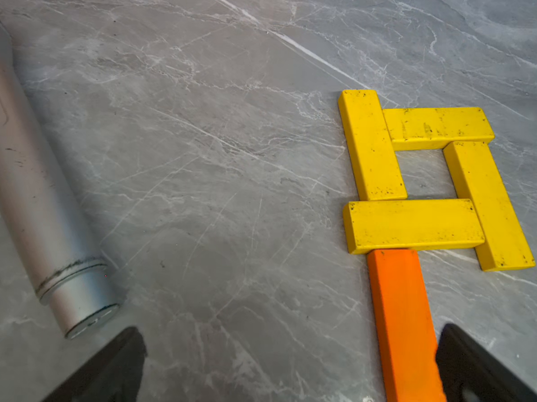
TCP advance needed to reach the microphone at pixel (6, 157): 8.6 centimetres
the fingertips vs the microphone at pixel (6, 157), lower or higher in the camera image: lower
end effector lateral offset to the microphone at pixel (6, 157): 15.5 centimetres left
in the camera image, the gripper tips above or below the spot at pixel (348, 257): below
